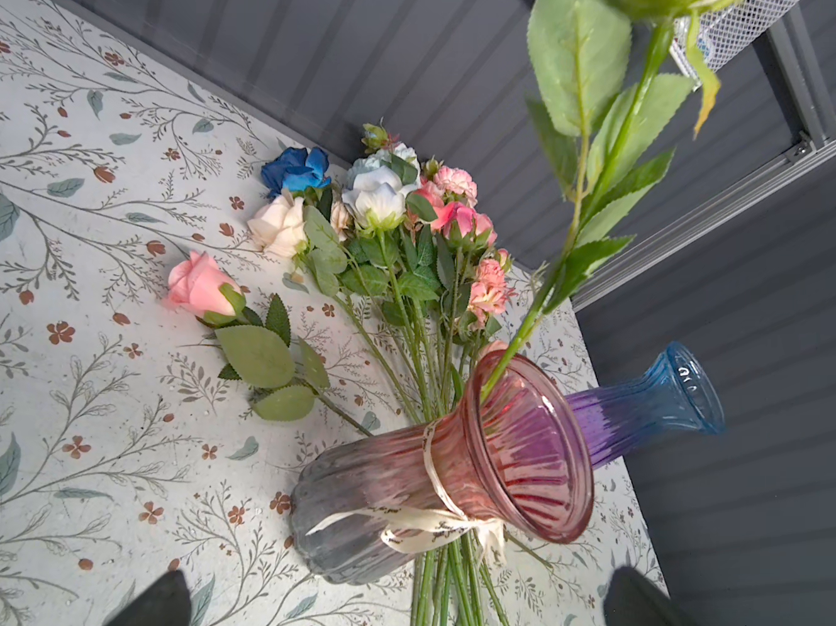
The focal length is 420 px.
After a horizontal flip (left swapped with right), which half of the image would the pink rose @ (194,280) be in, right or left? right
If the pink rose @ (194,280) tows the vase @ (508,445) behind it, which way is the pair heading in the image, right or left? left
